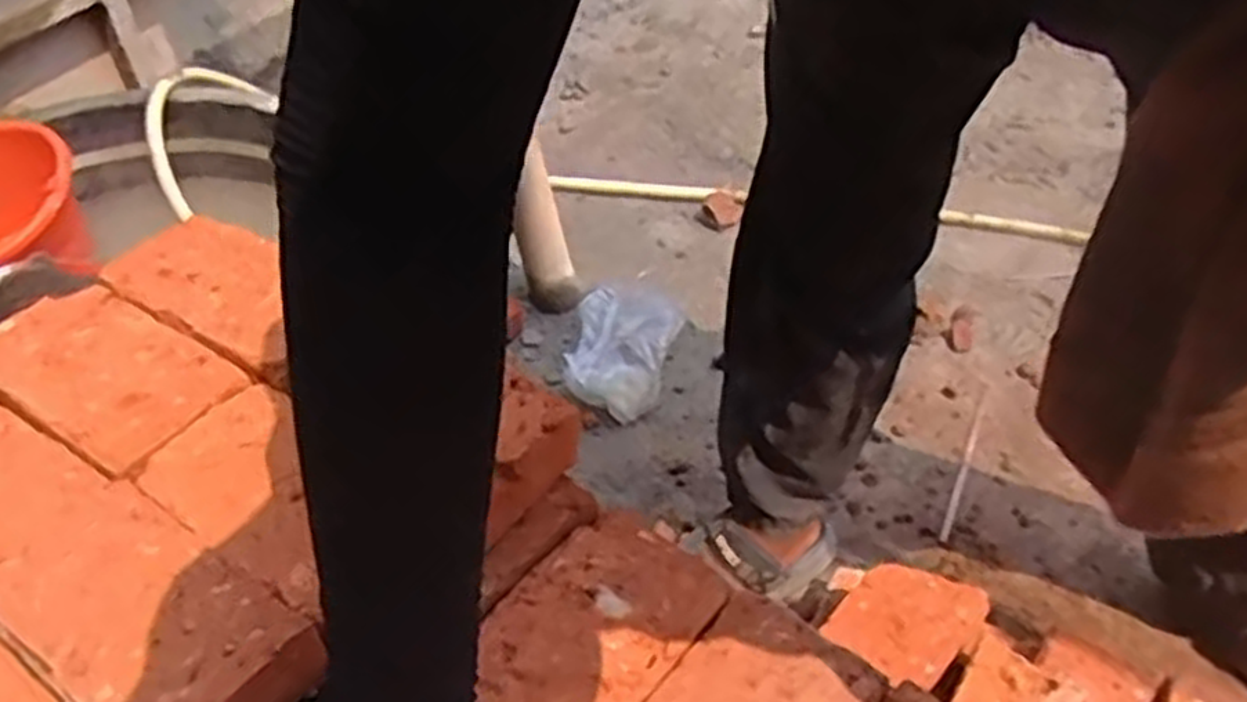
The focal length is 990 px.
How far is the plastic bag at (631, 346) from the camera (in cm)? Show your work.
Opposite edges: (658, 292), (614, 420)
Actual span ≈ 19.0 cm
Span in pixels = √((658 − 614)² + (420 − 292)²) = 135 px
Distance = focal length × actual span / span in pixels = 990 × 19.0 / 135 = 139.3 cm
